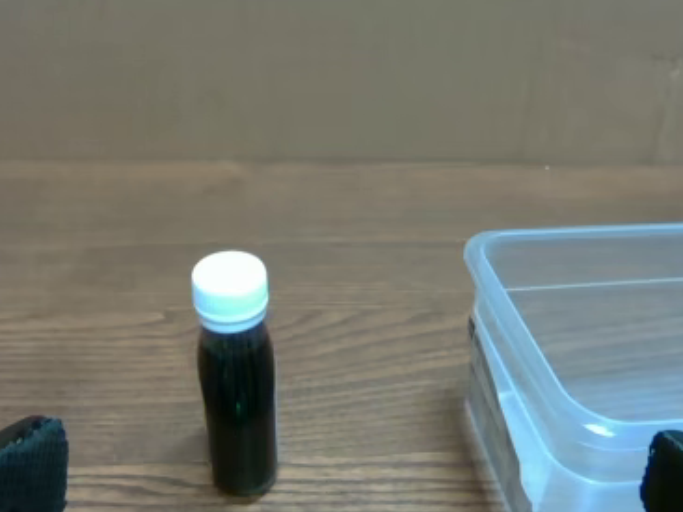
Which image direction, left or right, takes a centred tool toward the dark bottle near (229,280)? left
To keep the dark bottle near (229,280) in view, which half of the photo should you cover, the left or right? right
